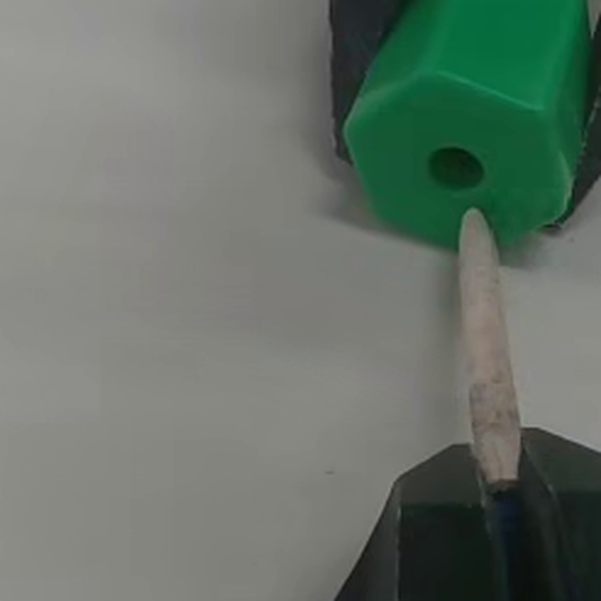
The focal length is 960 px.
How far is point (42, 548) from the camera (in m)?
0.10
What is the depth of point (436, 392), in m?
0.12
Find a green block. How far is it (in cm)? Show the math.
Location: (465, 120)
Opposite edges: (374, 62), (579, 140)
Span in the image = √((579 - 374)² + (140 - 62)²) = 219 px
Real span ≈ 2.9 cm
Distance = focal length · real span / span in the image = 960 · 2.9 / 219 = 12.7 cm
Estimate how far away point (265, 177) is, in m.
0.14
